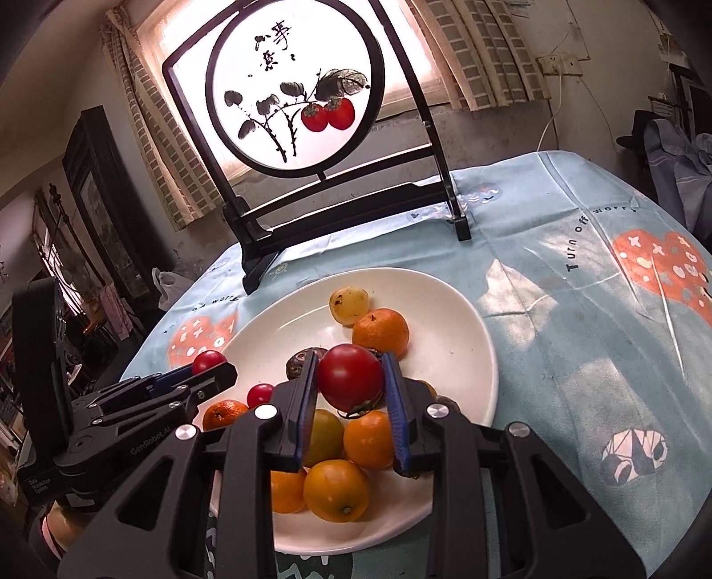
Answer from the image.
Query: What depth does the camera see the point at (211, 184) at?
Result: 99.7 cm.
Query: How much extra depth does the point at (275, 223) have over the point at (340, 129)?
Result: 83.6 cm.
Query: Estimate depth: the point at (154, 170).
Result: 86.2 cm.
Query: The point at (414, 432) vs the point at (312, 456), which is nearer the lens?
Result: The point at (414, 432).
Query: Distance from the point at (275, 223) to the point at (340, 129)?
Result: 90.2 cm.
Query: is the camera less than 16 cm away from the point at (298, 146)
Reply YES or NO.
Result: NO.
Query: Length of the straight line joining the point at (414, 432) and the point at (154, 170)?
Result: 129.8 cm.
